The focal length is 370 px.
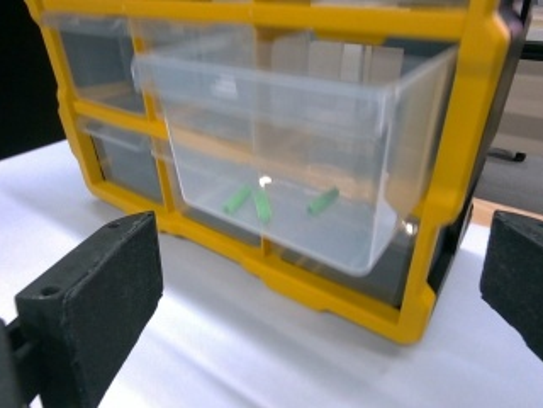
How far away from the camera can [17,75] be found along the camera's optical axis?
1111 mm

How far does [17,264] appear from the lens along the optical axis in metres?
0.354

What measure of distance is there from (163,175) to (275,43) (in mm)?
182

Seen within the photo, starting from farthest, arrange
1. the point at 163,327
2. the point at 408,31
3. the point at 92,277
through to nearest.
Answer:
1. the point at 163,327
2. the point at 408,31
3. the point at 92,277

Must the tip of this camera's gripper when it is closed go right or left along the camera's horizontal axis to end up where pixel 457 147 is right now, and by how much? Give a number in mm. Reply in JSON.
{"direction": "right", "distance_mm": 77}

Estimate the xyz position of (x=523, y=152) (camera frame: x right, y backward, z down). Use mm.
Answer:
(845, -1187, -174)

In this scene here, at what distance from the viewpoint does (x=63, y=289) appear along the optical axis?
64mm

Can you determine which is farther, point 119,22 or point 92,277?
point 119,22

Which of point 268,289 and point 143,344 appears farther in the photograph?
point 268,289

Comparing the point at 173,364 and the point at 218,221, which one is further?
the point at 218,221

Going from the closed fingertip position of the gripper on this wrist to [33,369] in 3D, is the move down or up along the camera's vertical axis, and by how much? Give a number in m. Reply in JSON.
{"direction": "down", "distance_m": 0.021}

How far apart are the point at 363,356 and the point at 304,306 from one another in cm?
6.0

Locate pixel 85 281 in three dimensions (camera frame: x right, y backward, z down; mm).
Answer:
(-33, -68, 14)

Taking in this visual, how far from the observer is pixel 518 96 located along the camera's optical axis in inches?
44.25

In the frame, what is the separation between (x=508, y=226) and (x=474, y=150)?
0.106 metres

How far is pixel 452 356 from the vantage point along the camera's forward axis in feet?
0.811

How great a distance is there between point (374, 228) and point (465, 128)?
0.229 ft

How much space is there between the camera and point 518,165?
5.805 feet

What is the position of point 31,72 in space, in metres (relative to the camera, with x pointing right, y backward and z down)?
(-0.718, -1.135, -0.395)

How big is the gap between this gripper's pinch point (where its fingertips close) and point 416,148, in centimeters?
8.1

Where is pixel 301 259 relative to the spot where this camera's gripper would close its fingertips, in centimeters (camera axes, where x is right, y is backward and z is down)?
(1.0, -18.2, 3.7)

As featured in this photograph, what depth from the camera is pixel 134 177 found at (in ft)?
1.301

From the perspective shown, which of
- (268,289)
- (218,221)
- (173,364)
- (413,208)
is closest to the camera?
(413,208)

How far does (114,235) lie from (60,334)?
0.025 meters

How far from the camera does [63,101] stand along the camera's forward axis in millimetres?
389

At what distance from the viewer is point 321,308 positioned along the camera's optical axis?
280mm

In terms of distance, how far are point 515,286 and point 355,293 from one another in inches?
7.53
